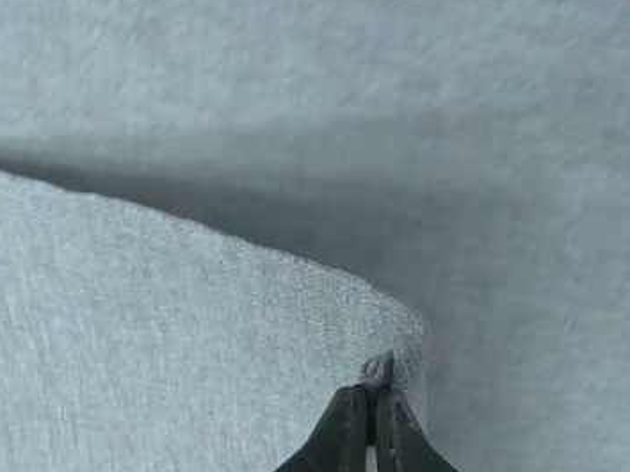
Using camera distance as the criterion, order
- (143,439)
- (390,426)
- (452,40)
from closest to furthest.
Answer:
(390,426) < (452,40) < (143,439)

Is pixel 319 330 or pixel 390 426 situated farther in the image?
pixel 319 330

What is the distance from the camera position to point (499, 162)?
7.68 inches

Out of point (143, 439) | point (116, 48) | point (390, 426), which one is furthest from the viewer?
point (143, 439)

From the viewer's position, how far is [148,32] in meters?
0.205

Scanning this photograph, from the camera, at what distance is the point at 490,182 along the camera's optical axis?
197 mm

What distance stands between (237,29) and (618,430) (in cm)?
16.8

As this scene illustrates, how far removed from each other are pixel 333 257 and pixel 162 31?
0.079 metres

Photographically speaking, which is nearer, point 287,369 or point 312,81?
point 312,81

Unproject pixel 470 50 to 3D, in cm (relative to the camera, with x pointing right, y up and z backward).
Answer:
(4.1, 4.8, -18.8)

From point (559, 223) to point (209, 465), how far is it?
0.488ft

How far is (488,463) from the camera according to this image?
0.228 m

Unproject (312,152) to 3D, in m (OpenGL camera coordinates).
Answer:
(0.000, 0.023, -0.206)

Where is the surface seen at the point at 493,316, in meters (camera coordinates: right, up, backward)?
(0.055, -0.024, -0.210)

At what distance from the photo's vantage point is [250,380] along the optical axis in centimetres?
23.3

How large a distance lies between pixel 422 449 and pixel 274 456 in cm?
15.0

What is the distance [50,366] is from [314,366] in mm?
96

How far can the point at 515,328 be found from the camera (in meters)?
0.210

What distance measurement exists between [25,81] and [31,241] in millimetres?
50

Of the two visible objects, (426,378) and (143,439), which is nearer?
(426,378)

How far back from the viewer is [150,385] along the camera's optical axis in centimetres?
24.4

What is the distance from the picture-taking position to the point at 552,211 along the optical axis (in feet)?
0.642

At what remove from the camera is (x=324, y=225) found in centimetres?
21.2
